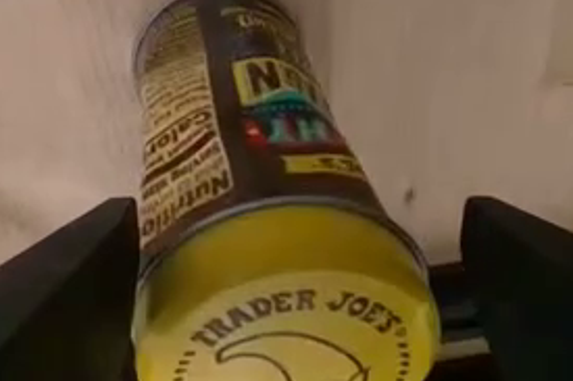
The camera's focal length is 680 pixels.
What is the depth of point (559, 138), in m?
0.225
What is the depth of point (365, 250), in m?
0.097
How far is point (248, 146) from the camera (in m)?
0.115
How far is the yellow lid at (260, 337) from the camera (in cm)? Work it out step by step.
Physical size ≈ 4.5 cm
Endpoints: (138, 378), (423, 283)
Size in pixels = √((423 - 138)² + (378 - 283)²) = 300 px
Distance = focal length · physical size / size in pixels = 680 · 4.5 / 300 = 10.2 cm
